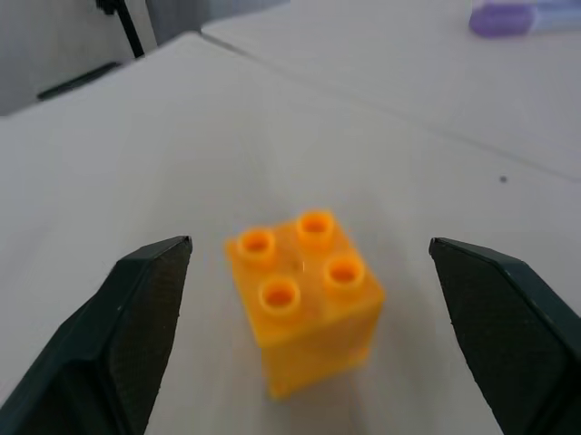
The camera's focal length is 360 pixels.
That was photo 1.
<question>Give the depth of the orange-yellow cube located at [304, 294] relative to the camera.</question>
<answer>roughly 95 mm</answer>
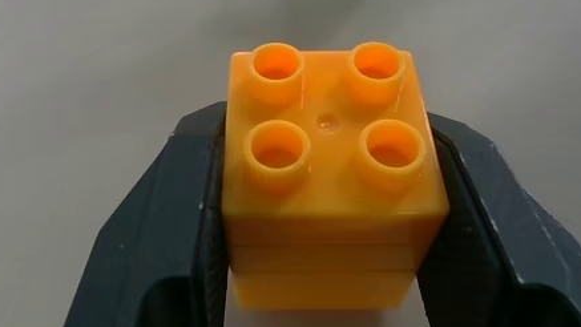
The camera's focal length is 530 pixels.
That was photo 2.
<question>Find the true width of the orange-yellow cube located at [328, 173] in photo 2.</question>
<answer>roughly 31 mm</answer>
